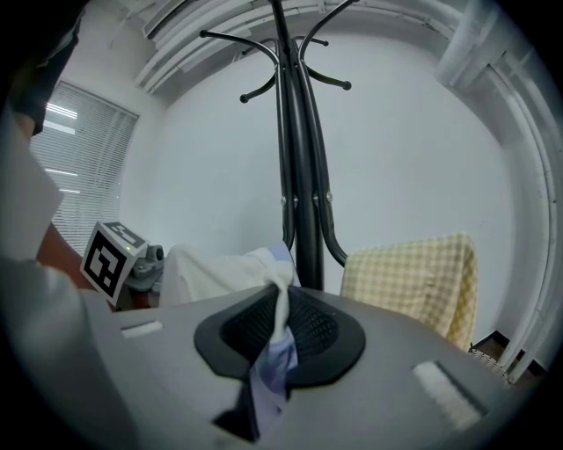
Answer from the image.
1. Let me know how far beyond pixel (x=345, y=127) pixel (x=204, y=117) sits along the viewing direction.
263mm.
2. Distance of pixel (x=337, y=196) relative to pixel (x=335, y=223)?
113mm.
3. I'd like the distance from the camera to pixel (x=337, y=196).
520mm.
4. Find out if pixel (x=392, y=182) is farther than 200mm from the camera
Yes.
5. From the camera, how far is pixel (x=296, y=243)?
134mm.
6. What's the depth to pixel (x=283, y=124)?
142mm.
